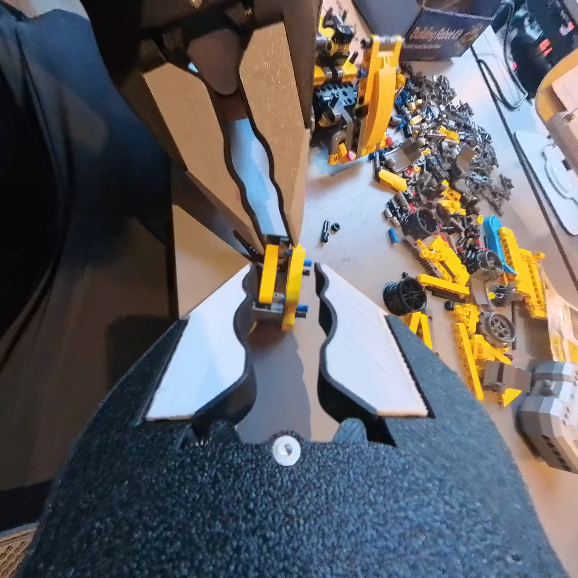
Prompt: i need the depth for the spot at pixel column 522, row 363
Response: 27.8 centimetres

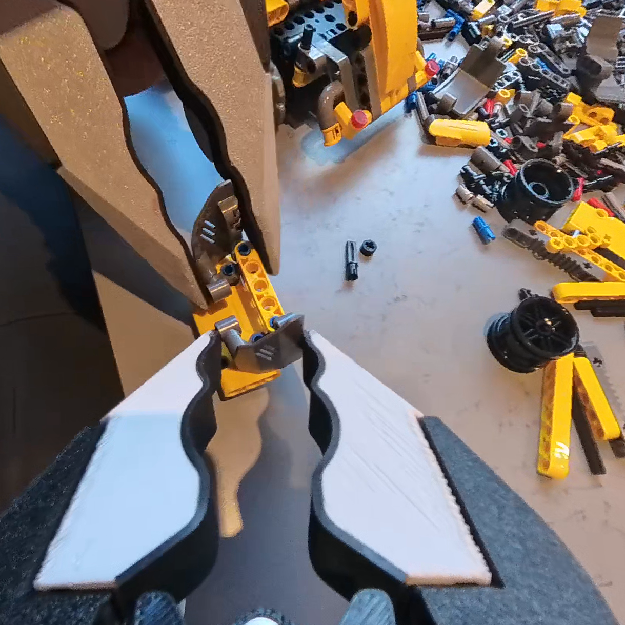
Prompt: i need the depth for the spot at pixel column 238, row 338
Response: 14.3 centimetres

